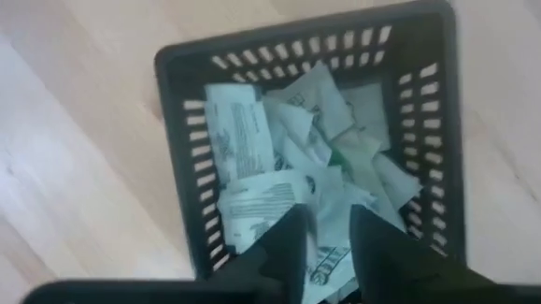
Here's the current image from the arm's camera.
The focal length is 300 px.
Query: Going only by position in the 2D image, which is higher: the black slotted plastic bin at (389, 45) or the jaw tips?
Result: The black slotted plastic bin at (389, 45)
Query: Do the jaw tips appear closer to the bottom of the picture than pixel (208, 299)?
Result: No
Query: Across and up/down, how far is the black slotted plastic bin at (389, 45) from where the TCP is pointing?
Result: Right: 3 cm / up: 6 cm
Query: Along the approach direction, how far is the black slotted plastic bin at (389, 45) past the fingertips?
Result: 4 cm
